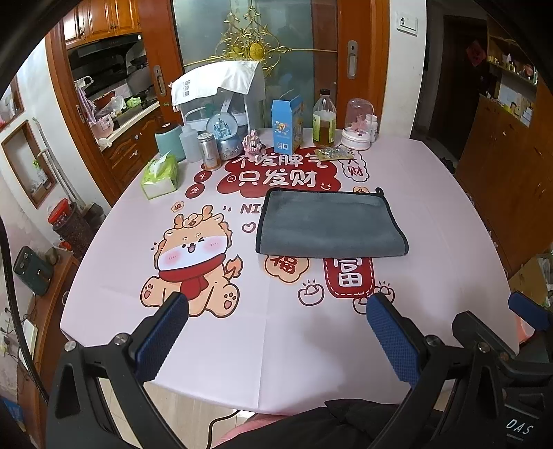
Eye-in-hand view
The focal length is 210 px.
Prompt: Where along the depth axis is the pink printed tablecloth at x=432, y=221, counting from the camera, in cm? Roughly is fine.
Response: approximately 43 cm

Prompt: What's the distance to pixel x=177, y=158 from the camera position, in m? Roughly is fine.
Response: approximately 0.66 m

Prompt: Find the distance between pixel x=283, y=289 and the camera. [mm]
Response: approximately 357 mm

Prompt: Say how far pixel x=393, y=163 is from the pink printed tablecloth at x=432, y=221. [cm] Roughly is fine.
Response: approximately 26 cm

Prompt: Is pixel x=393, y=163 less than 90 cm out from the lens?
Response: yes

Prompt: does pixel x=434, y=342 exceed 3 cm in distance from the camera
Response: yes

